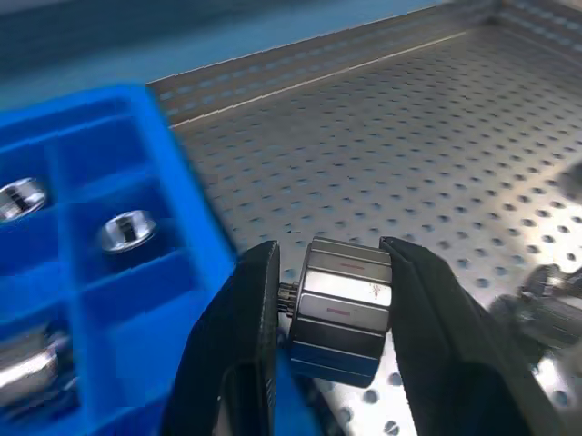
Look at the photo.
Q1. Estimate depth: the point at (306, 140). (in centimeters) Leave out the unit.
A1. 28.9

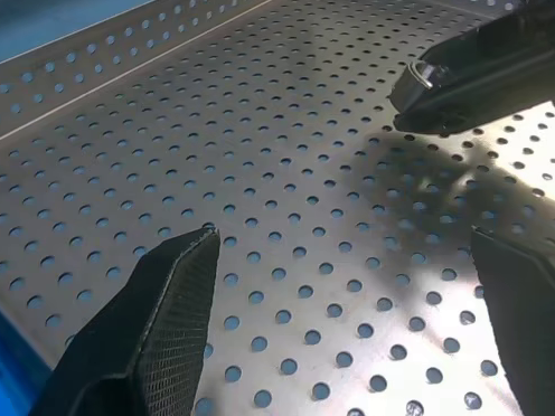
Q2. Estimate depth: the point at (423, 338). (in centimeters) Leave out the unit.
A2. 17.2

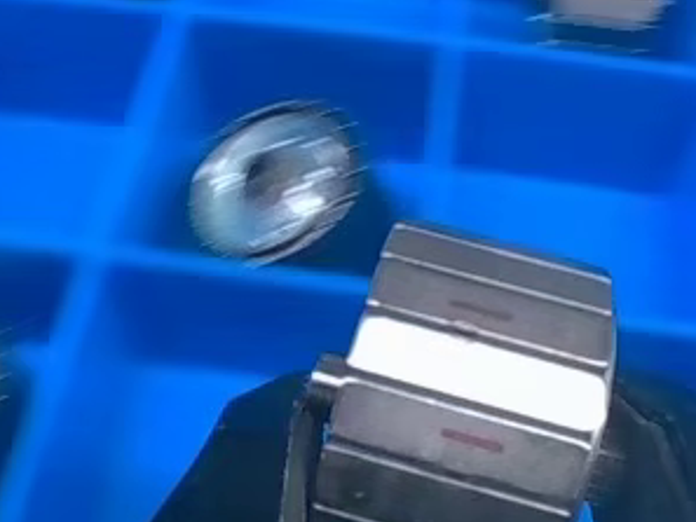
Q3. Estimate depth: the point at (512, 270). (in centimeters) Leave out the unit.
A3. 9.3

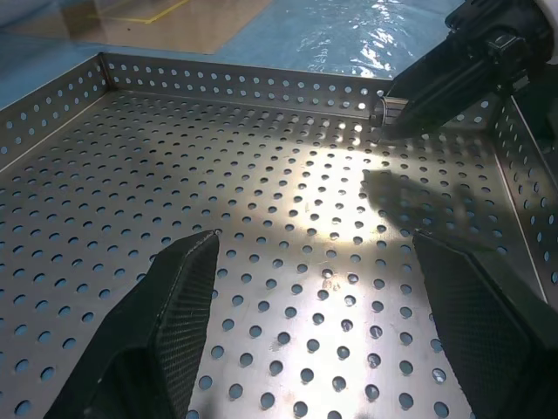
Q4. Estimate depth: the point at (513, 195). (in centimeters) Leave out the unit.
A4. 24.7

